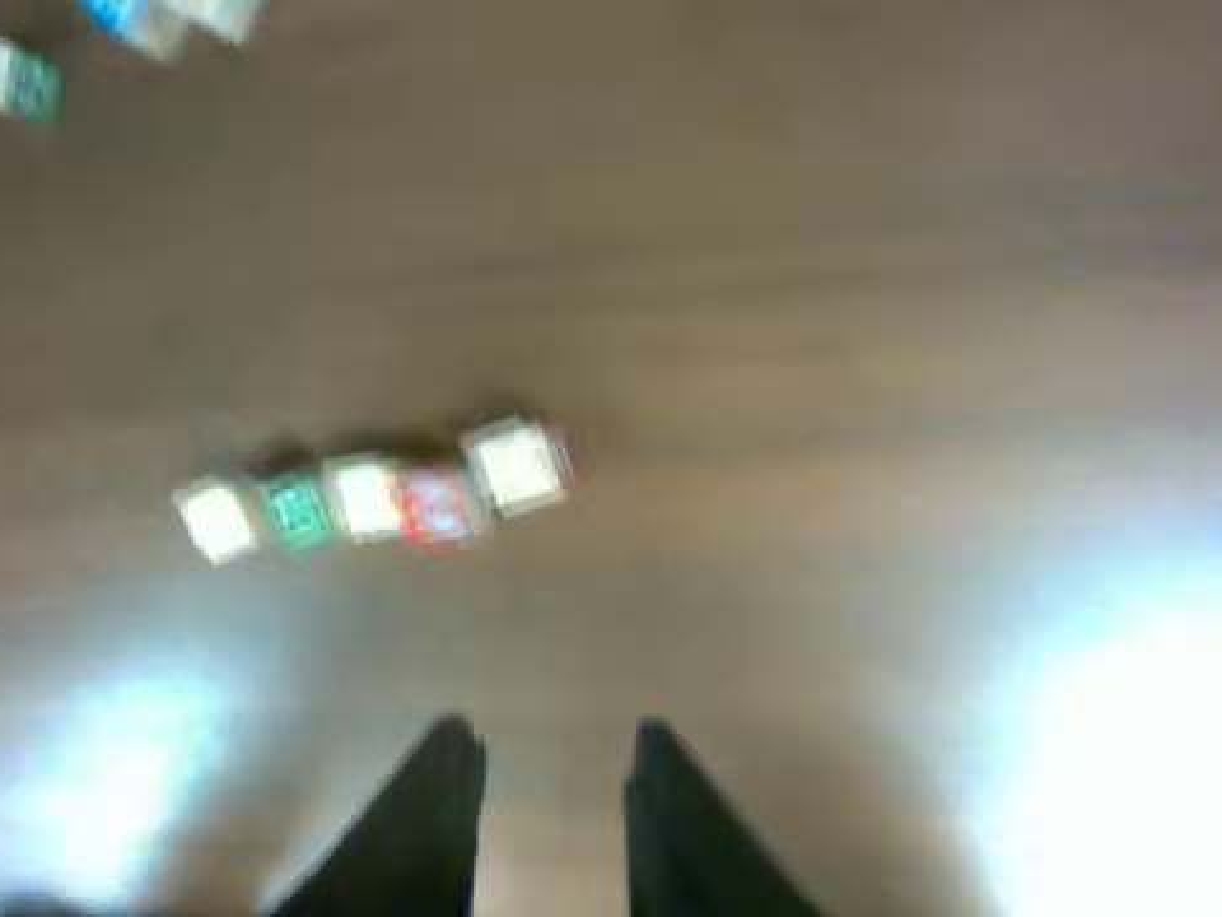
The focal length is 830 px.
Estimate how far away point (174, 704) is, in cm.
46.7
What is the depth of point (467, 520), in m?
0.40
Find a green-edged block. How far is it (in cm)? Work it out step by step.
Position in the image: (291, 495)
Edge pixels: (286, 478), (309, 546)
Span in pixels = sqrt((309 - 286)**2 + (546 - 478)**2) = 72 px
Real span ~ 3.8 cm
Distance = focal length * real span / span in pixels = 830 * 3.8 / 72 = 43.8 cm
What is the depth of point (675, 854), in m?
0.07
